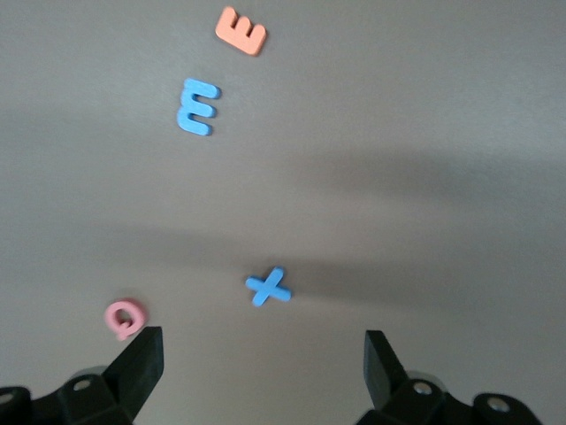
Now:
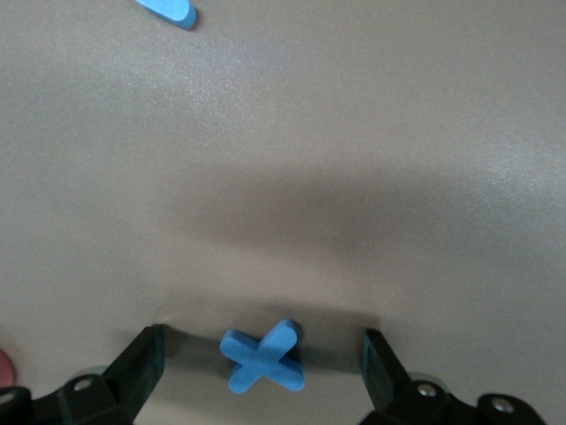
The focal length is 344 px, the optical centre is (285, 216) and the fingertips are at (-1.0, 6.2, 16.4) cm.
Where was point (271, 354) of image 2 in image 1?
[271, 283]
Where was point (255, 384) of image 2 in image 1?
[265, 300]
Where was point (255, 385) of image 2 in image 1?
[265, 300]
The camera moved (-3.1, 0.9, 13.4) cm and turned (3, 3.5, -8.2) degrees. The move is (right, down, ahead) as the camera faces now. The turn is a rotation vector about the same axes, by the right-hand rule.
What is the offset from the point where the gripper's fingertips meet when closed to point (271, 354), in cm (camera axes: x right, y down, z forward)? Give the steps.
Match in image 1: (271, 283)
Lens distortion: small
Without the rotation = (271, 283) rotated by (-3, -3.5, 8.2) degrees = (239, 298)
Parallax in y = 298 - 354 = -56 px
Pixels from centre = 298 - 216 = 82 px
Depth = (focal length * move down - pixels from centre * move ahead) / parallax = (344 * 0.9 - 82 * 13.4) / (-56) = (309.6 - 1098.8) / (-56) = -789.2 / (-56) = 14.1 cm
Right of the camera = (x - centre x) * depth / focal length = (271 - 285) * 14.1 / 344 = -0.6 cm
Down from the camera = (y - centre y) * depth / focal length = (354 - 216) * 14.1 / 344 = 5.7 cm
Offset = (right, down, depth) - fingertips = (-0.6, 5.7, 14.1) - (-1.0, 6.2, 16.4) = (0.4, -0.5, -2.3) cm
Between the fingers? yes
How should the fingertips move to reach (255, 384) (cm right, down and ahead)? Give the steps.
Match in image 1: (265, 300)
Lens distortion: small
Without the rotation = (265, 300) rotated by (-3, -3.5, 8.2) degrees = (230, 315)
Parallax in y = 315 - 384 = -69 px
Pixels from centre = 315 - 216 = 99 px
Depth = (focal length * move down - pixels from centre * move ahead) / parallax = (344 * 0.9 - 99 * 13.4) / (-69) = (309.6 - 1326.6) / (-69) = -1017 / (-69) = 14.7 cm
Right of the camera = (x - centre x) * depth / focal length = (255 - 285) * 14.7 / 344 = -1.3 cm
Down from the camera = (y - centre y) * depth / focal length = (384 - 216) * 14.7 / 344 = 7.2 cm
Offset = (right, down, depth) - fingertips = (-1.3, 7.2, 14.7) - (-1.0, 6.2, 16.4) = (-0.3, 1.0, -1.7) cm
Between the fingers? yes
